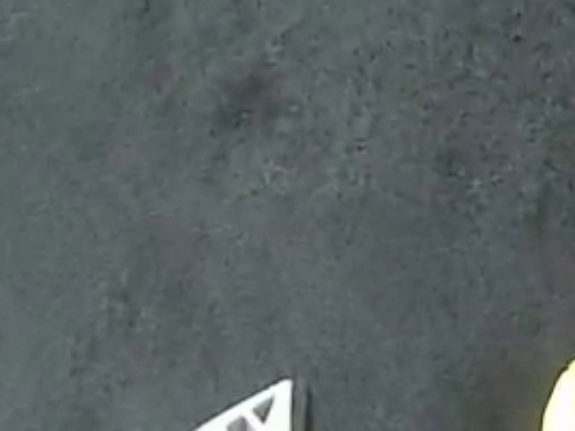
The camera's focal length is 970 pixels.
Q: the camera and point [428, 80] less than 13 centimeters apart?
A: Nope
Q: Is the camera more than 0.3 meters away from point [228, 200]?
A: Nope
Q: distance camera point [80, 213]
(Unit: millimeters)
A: Approximately 183 millimeters
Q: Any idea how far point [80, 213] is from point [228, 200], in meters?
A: Approximately 0.029 meters
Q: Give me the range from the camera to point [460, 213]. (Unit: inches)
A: Approximately 6.3 inches
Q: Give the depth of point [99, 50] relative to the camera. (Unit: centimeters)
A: Approximately 19.1 centimeters
